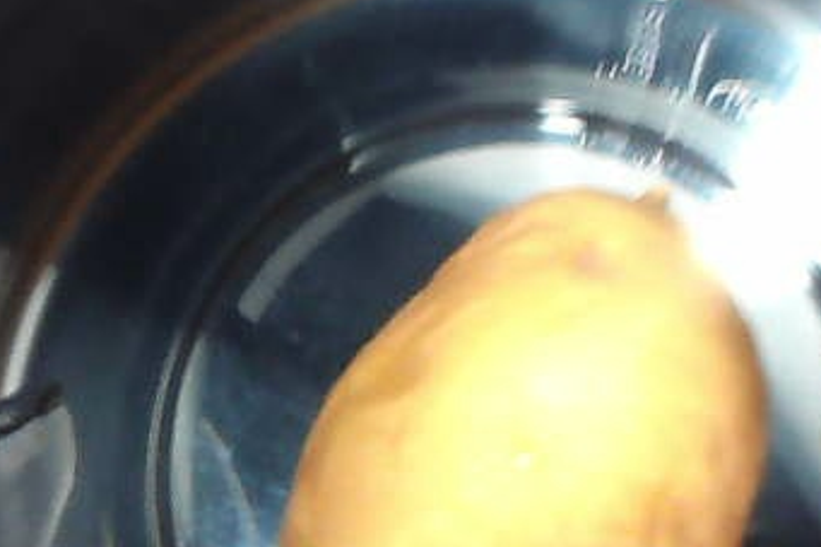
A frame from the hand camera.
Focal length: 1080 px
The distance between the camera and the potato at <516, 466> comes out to 13.3 cm.
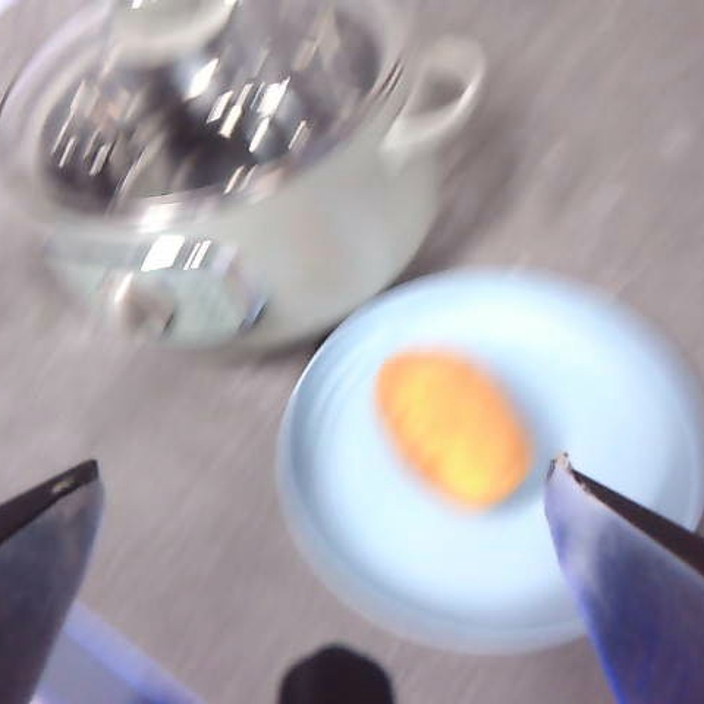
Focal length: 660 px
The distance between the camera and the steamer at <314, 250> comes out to 33.8 cm.
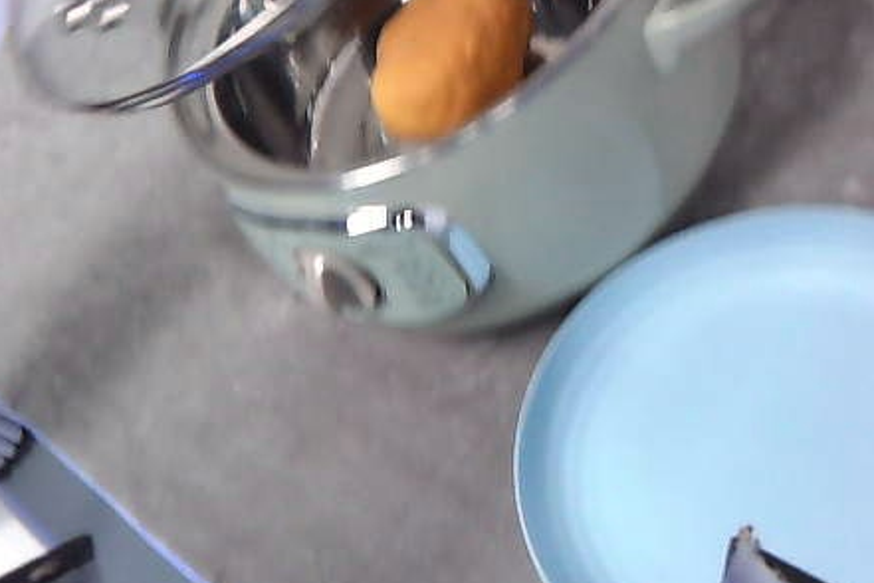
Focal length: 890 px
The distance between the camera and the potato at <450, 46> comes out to 38.8 cm.
